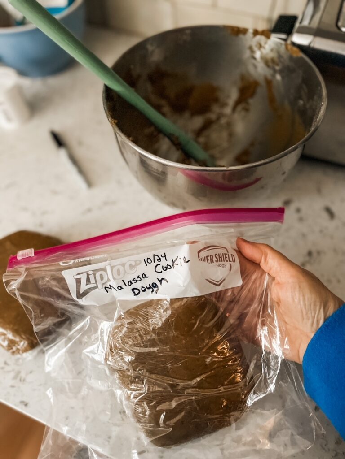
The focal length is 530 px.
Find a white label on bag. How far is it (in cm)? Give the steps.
Location: (157, 275)
Edge pixels: (68, 285), (238, 264)
Apparent span = √((238 − 68)² + (285 − 264)²) = 171 px
True span ≈ 16.2 cm
Distance from the camera = focal length × true span / apparent span = 530 × 16.2 / 171 = 50.2 cm
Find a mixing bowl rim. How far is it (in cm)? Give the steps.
Location: (220, 168)
Edge pixels: (106, 114), (321, 116)
Apparent span = √((321 − 106)² + (116 − 114)²) = 215 px
True span ≈ 20.8 cm
Distance from the camera = focal length × true span / apparent span = 530 × 20.8 / 215 = 51.3 cm
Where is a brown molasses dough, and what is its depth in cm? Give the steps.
Location: (179, 368)
Edge pixels: (146, 302), (210, 433)
Apparent span = √((210 − 146)² + (433 − 302)²) = 146 px
True span ≈ 13.9 cm
Distance from the camera = focal length × true span / apparent span = 530 × 13.9 / 146 = 50.5 cm
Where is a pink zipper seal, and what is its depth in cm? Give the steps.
Location: (157, 228)
Edge pixels: (10, 258), (283, 207)
Apparent span = √((283 − 10)² + (258 − 207)²) = 278 px
True span ≈ 26.8 cm
Distance from the camera = focal length × true span / apparent span = 530 × 26.8 / 278 = 51.1 cm
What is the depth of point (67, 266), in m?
0.504
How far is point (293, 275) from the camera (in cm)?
50.1
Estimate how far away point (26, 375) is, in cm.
54.9
